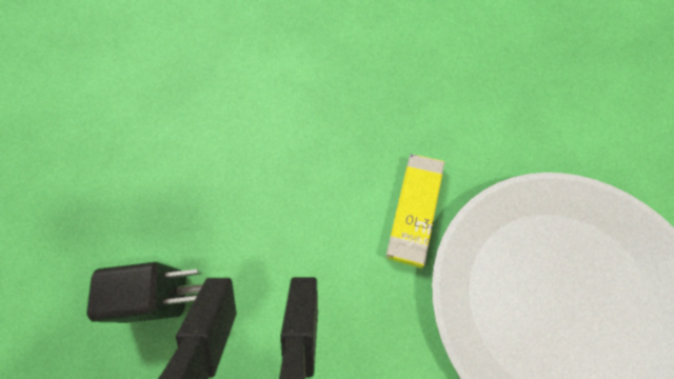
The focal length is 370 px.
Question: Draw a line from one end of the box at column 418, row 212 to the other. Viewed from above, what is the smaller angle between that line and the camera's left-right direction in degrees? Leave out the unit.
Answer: 74

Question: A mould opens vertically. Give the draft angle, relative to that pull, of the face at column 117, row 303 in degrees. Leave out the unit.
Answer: 89

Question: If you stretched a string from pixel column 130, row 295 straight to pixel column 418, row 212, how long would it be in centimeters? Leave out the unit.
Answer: 14.7

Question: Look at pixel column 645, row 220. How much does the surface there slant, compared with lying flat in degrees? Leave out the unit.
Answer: 32

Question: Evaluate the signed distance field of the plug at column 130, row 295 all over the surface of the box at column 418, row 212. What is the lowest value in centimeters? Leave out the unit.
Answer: 9.3

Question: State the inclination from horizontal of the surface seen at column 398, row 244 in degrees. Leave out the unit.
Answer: 0

